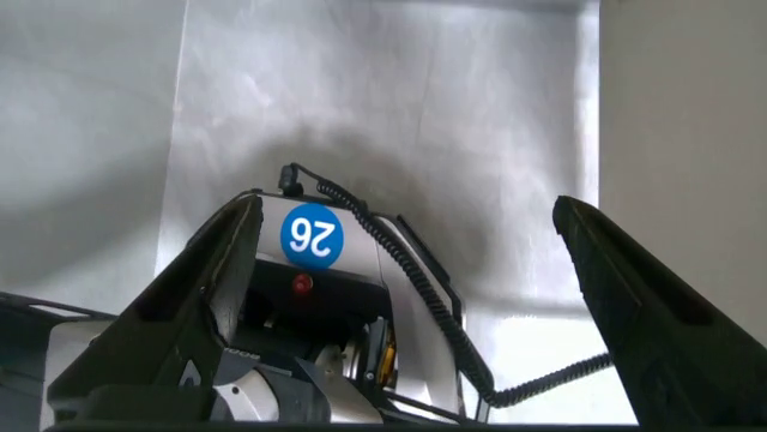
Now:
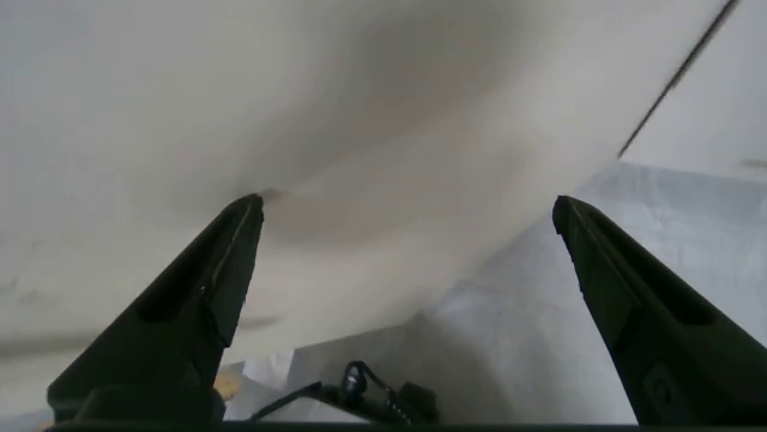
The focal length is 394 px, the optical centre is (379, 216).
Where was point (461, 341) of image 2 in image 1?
[462, 201]
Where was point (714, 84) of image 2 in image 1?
out of view
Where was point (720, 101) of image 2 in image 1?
out of view
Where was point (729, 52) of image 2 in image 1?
out of view
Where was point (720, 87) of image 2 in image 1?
out of view
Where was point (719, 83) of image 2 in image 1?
out of view
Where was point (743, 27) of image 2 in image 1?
out of view
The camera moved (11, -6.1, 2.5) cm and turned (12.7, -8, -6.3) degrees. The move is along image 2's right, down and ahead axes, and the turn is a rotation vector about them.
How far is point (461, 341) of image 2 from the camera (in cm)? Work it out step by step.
Same point in image 1: (462, 201)
Lens distortion: small
With the camera's turn undone = (462, 201) rotated by (-12.7, 8, 6.3) degrees = (520, 303)
Shift in x = 520 − 461 = 59 px
Pixels from centre = 520 − 379 = 141 px
Depth = (focal length × move right − pixels from centre × move ahead) / shift = (394 × 11 − 141 × 2.5) / 59 = (4334 − 352.5) / 59 = 3981.5 / 59 = 67.5 cm
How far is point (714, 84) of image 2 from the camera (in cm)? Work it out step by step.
Same point in image 1: out of view, so can't triangulate
Depth by eye ≈ 34.7 cm
